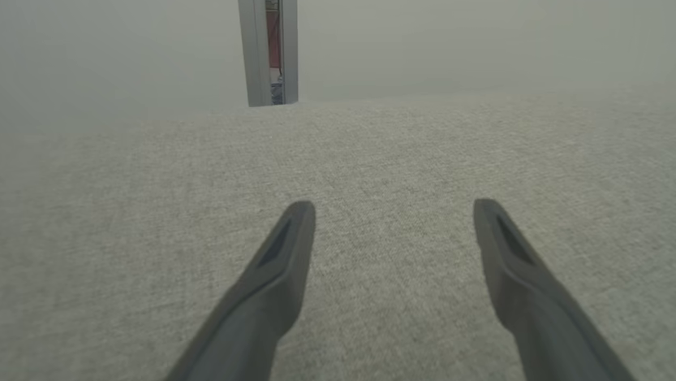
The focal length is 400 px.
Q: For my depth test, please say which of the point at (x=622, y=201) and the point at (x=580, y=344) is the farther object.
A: The point at (x=622, y=201).
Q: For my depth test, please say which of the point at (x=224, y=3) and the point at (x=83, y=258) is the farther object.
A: The point at (x=224, y=3).
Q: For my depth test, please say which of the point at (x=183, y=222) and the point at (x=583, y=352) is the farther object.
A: The point at (x=183, y=222).
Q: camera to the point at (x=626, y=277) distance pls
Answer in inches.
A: ~5.8 inches.
